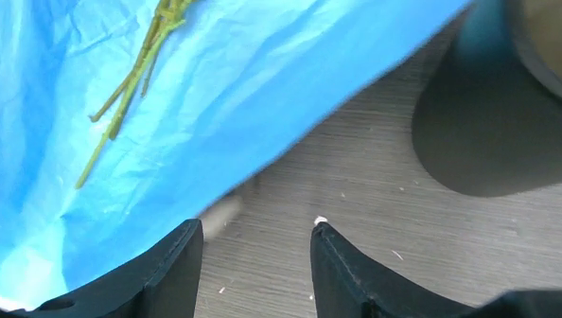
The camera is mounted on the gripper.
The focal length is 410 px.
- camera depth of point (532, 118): 12.7 cm
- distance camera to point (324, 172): 33.4 cm
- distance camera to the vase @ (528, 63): 10.9 cm
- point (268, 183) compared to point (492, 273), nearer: point (492, 273)
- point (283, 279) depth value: 33.6 cm
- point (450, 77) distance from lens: 18.0 cm
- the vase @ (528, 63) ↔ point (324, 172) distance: 23.0 cm
